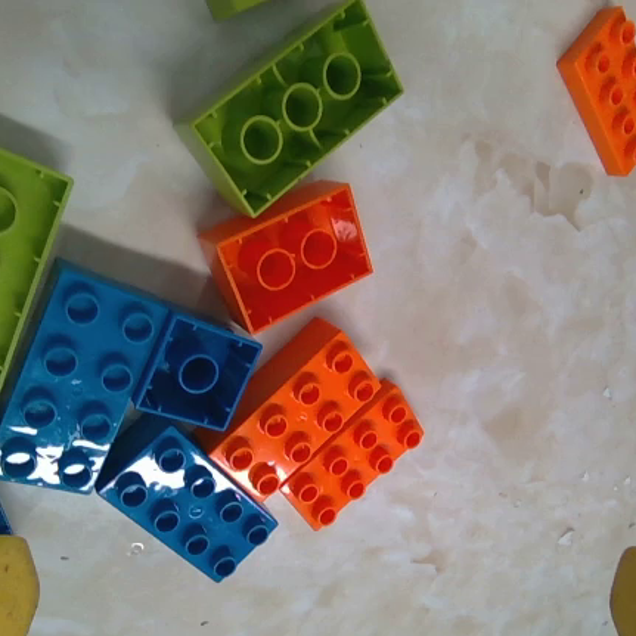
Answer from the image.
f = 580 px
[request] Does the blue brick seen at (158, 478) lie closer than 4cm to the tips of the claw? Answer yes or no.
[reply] No
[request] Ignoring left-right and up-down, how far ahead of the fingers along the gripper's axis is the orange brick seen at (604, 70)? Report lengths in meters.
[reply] 0.193m
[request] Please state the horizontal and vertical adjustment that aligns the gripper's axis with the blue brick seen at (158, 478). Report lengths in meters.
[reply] Left by 0.054m, down by 0.046m
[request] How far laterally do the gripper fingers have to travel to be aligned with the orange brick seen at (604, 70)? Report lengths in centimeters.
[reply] Right by 11.3cm
